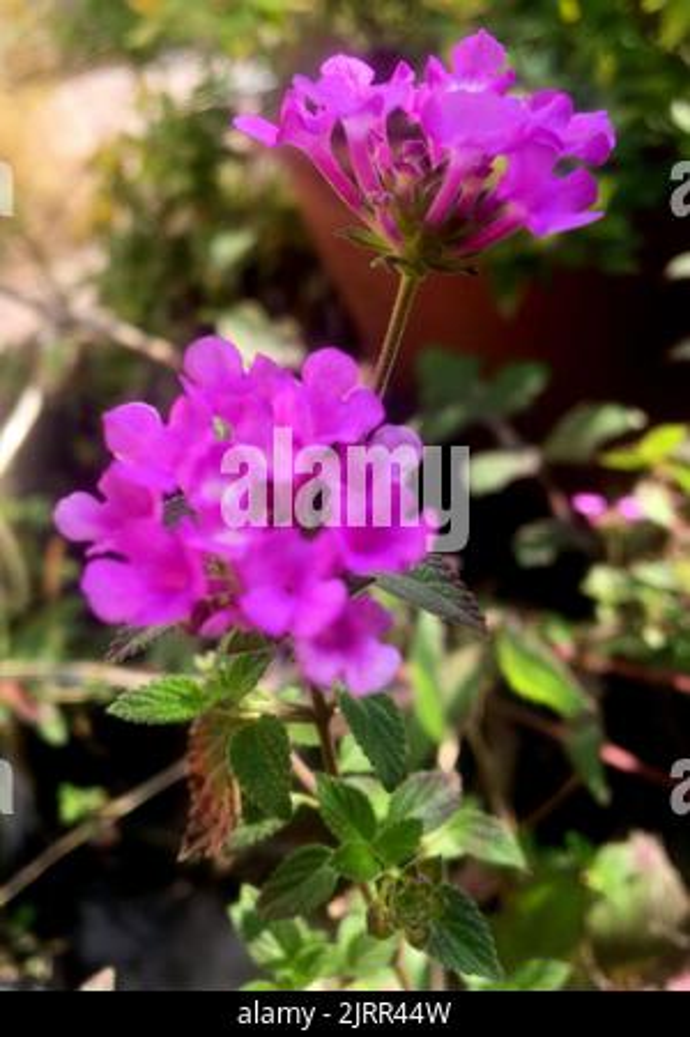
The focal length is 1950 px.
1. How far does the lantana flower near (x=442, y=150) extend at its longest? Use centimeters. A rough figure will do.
3 centimetres.
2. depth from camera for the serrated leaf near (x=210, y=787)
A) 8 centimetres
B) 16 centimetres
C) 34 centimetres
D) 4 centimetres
B)
